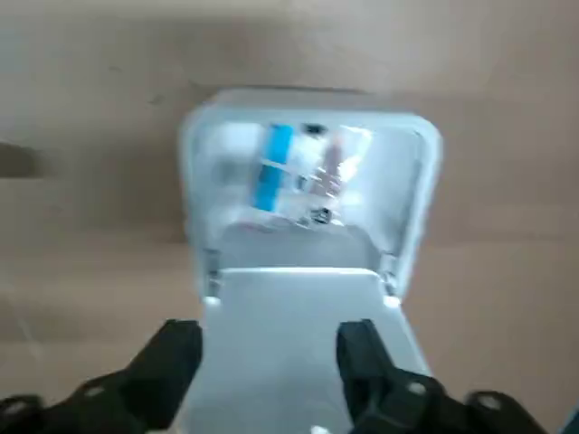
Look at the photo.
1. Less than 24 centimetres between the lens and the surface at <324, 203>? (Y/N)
N.
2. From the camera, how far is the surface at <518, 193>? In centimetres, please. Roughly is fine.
About 35 centimetres.
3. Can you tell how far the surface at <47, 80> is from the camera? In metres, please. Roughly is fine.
About 0.28 metres.
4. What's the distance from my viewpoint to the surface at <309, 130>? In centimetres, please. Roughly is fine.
About 30 centimetres.
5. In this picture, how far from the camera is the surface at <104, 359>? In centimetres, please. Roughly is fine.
About 43 centimetres.
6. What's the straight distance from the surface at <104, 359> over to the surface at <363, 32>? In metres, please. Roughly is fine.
About 0.46 metres.
